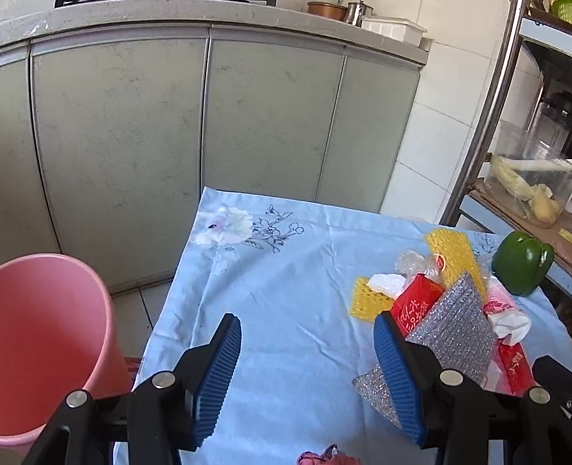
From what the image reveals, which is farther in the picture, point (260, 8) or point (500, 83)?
point (260, 8)

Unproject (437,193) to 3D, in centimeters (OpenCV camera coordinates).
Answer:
(55.4, -14.7, 104.3)

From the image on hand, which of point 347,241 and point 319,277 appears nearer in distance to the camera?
point 319,277

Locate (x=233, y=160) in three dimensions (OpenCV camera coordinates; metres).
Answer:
(-0.139, -0.188, 0.792)

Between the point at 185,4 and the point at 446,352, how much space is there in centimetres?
70.4

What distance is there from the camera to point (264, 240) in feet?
1.226

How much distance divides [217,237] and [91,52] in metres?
0.482

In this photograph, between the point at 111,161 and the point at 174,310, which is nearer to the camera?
the point at 174,310

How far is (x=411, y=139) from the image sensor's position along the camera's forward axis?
1074mm

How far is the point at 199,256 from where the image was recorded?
331mm

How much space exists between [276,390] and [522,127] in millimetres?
947

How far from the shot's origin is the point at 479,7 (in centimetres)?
66.7

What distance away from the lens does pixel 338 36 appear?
705mm

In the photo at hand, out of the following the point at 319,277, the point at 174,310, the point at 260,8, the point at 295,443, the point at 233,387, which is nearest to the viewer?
the point at 295,443

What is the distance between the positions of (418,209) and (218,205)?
93.9cm

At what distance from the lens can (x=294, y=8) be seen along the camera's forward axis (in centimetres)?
111.2

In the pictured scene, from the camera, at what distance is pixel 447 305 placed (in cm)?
21.0

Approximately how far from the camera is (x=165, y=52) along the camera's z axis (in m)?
0.539

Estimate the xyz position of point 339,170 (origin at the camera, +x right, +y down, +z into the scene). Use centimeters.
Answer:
(17.7, -21.0, 102.0)

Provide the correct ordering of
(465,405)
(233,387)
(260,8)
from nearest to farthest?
(465,405) → (233,387) → (260,8)

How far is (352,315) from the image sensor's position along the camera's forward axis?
0.946ft

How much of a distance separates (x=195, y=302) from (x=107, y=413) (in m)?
0.217

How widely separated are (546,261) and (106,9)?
84.6cm
